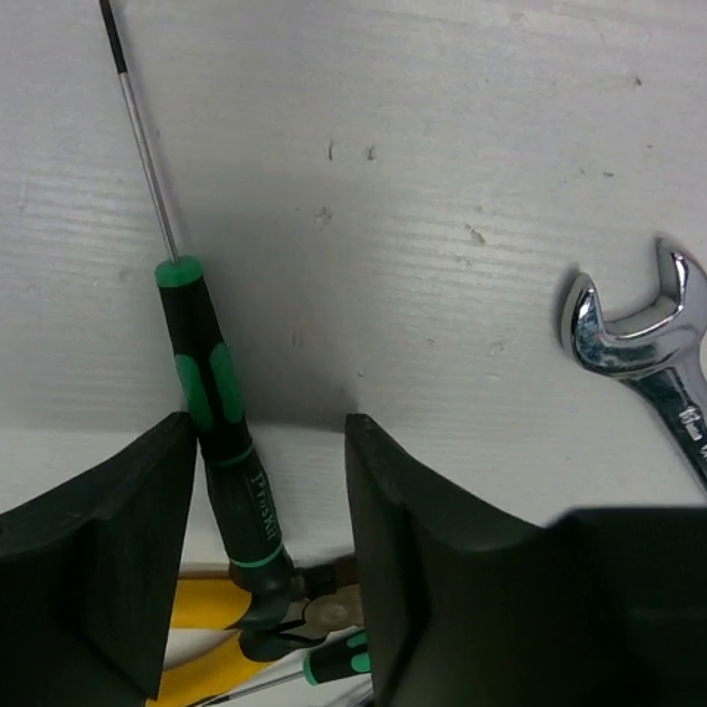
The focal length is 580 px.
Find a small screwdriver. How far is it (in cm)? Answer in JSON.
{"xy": [239, 489], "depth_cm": 14.4}
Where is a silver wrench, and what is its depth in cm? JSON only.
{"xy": [648, 349], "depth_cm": 13.5}
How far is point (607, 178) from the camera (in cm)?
11.7
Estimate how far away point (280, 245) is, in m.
0.124
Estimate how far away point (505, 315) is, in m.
0.133
